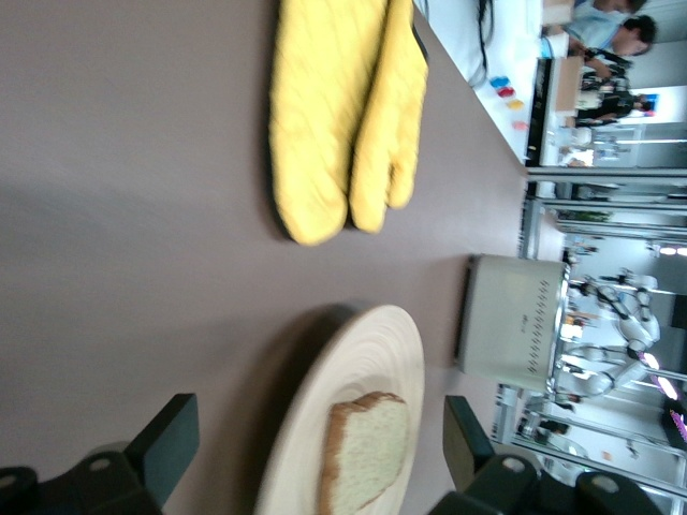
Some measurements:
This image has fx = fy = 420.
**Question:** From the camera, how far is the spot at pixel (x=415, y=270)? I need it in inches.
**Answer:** Depth: 23.1 inches.

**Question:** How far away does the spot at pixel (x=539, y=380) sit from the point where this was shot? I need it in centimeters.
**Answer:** It's about 74.7 centimeters away.

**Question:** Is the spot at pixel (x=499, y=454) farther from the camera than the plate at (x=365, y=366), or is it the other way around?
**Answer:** the plate at (x=365, y=366)

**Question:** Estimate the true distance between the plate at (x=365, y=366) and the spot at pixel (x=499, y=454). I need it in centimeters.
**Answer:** About 30.9 centimeters, straight-line.

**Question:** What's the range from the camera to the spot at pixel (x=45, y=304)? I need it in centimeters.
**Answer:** 18.2 centimeters or so.

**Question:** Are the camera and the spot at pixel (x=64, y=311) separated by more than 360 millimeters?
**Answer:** no

